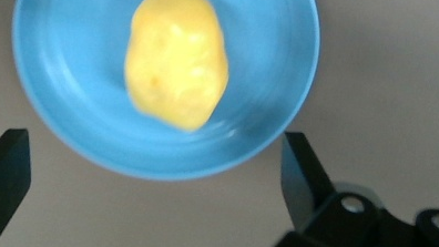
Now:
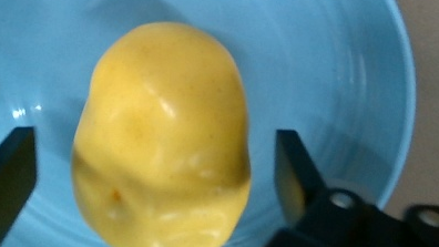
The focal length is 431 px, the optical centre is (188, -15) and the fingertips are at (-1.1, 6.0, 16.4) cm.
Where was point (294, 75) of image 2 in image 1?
[251, 13]
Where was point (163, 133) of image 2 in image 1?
[175, 41]
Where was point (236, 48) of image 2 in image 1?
out of view
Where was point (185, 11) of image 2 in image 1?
out of view
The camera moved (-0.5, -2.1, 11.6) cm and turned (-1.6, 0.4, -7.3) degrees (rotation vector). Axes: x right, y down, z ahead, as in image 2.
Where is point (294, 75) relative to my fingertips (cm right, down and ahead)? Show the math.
Match in image 1: (251, 13)
Lens distortion: small
With the camera's turn undone = (251, 13) rotated by (1.6, -0.4, 7.3) degrees = (245, 9)
Disparity in y = 9 - 75 = -66 px
Pixels from centre = 9 - (-15) = 24 px
Depth = (focal length * move down - pixels from centre * move ahead) / disparity = (431 * (-2.1) - 24 * 11.6) / (-66) = (-905.1 - 278.4) / (-66) = -1183.5 / (-66) = 17.9 cm
Right of the camera = (x - centre x) * depth / focal length = (294 - 188) * 17.9 / 431 = 4.4 cm
Down from the camera = (y - centre y) * depth / focal length = (75 - (-15)) * 17.9 / 431 = 3.7 cm
Offset = (right, down, depth) - fingertips = (4.4, 3.7, 17.9) - (-1.1, 6.0, 16.4) = (5.5, -2.3, 1.5) cm
Between the fingers? no
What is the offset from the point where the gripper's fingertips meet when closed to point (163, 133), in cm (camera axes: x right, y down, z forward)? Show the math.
Match in image 1: (175, 41)
Lens distortion: small
With the camera's turn undone = (175, 41) rotated by (1.6, -0.4, 7.3) degrees = (166, 27)
Disparity in y = 27 - 133 = -106 px
Pixels from centre = 27 - (-15) = 42 px
Depth = (focal length * move down - pixels from centre * move ahead) / disparity = (431 * (-2.1) - 42 * 11.6) / (-106) = (-905.1 - 487.2) / (-106) = -1392.3 / (-106) = 13.1 cm
Right of the camera = (x - centre x) * depth / focal length = (163 - 188) * 13.1 / 431 = -0.8 cm
Down from the camera = (y - centre y) * depth / focal length = (133 - (-15)) * 13.1 / 431 = 4.5 cm
Offset = (right, down, depth) - fingertips = (-0.8, 4.5, 13.1) - (-1.1, 6.0, 16.4) = (0.3, -1.5, -3.3) cm
Between the fingers? maybe
